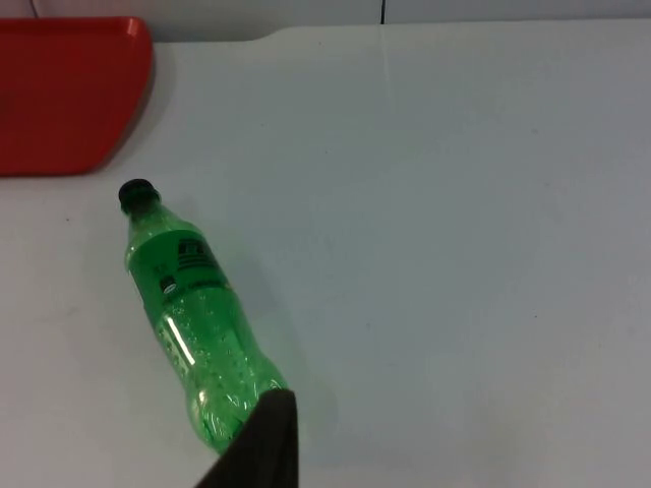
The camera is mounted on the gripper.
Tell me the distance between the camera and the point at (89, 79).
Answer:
about 65.2 centimetres
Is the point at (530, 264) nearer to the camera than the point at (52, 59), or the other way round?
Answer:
the point at (530, 264)
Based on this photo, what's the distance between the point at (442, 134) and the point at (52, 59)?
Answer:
about 42.6 centimetres
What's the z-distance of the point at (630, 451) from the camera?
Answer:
about 39.6 centimetres
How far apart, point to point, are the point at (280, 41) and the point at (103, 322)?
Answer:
about 39.4 centimetres
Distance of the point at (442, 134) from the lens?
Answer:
about 59.5 centimetres
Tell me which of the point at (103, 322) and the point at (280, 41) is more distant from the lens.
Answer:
the point at (280, 41)
